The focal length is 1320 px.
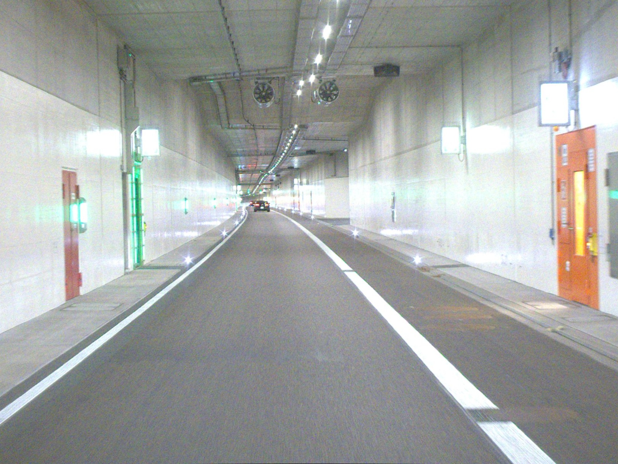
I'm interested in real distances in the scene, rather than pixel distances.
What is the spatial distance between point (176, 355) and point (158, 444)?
481 cm

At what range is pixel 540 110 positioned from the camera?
22493 mm

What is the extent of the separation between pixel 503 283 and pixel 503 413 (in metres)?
14.1

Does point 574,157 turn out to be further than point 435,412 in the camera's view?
Yes

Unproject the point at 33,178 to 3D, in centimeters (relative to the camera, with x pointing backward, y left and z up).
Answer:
(-1654, 345, 66)

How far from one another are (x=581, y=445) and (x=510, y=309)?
10.4 m

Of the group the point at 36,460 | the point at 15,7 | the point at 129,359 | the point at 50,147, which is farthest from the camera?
the point at 50,147

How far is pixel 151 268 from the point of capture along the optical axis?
1132 inches

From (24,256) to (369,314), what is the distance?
489 cm

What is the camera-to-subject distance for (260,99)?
185ft

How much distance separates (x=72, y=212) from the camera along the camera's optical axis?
1940 cm

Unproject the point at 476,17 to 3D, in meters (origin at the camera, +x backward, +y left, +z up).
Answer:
(-25.47, -3.21, 4.10)

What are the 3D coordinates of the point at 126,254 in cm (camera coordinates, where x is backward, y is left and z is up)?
(-2551, 352, -42)

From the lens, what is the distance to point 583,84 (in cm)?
1873

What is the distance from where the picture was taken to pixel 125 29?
85.6 ft

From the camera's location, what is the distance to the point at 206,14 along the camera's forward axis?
24.2 m

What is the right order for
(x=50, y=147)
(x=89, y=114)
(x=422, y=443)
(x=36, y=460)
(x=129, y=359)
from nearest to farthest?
(x=36, y=460) < (x=422, y=443) < (x=129, y=359) < (x=50, y=147) < (x=89, y=114)

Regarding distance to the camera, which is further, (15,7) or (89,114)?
(89,114)

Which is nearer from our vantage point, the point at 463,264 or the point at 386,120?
the point at 463,264

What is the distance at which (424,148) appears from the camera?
4148cm

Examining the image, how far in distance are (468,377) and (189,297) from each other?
32.9 feet

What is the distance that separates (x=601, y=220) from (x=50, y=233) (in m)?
7.52

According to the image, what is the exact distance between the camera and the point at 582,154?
19.4 m
